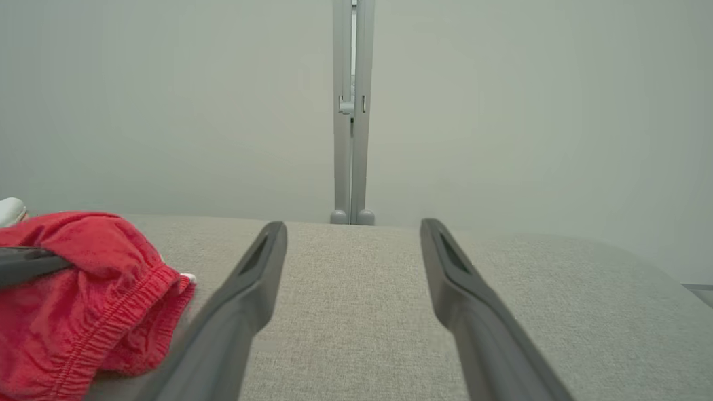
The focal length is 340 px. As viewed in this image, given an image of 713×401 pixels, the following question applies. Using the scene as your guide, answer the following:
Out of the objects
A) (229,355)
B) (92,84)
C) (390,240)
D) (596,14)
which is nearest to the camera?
(229,355)

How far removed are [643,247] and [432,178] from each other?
543 millimetres

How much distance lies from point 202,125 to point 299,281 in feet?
1.76

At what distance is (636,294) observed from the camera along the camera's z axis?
1.162 feet

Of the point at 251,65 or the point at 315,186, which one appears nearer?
the point at 251,65

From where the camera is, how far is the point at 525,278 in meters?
0.37

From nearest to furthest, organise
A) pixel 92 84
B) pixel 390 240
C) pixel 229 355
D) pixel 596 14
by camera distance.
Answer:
pixel 229 355, pixel 390 240, pixel 596 14, pixel 92 84

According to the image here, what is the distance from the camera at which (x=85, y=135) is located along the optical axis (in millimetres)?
732

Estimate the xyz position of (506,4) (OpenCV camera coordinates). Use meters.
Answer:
(0.276, -0.361, 0.622)

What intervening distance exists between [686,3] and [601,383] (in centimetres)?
75.0

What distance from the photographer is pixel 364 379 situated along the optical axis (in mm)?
240

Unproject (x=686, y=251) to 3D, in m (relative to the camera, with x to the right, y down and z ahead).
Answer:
(0.796, 0.123, 0.810)

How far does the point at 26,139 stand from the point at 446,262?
1.05 meters

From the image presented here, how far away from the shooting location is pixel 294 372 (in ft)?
0.79

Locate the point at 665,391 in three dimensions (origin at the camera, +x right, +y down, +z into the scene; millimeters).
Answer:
(229, 141, 245)

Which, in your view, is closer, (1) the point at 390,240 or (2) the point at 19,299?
(2) the point at 19,299

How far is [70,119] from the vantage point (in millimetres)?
717

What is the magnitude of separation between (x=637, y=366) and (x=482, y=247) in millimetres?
190

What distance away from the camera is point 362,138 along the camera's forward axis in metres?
0.73

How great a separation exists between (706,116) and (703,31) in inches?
6.70

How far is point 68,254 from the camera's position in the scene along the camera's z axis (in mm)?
174

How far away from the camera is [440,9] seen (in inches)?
24.76

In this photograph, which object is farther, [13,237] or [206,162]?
[206,162]
